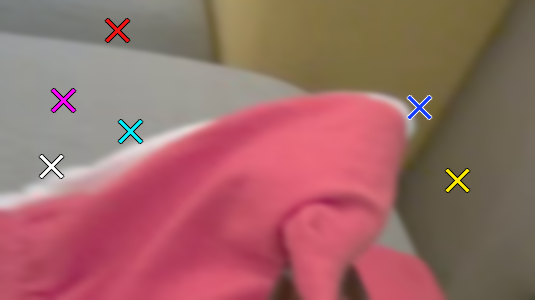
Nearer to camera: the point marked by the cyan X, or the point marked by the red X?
The point marked by the cyan X
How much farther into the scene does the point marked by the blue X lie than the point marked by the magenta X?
25.1 centimeters
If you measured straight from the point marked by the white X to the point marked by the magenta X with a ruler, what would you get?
7.2 centimeters
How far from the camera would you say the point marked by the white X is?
25.8 centimeters
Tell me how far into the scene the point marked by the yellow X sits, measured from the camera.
57.1 centimeters
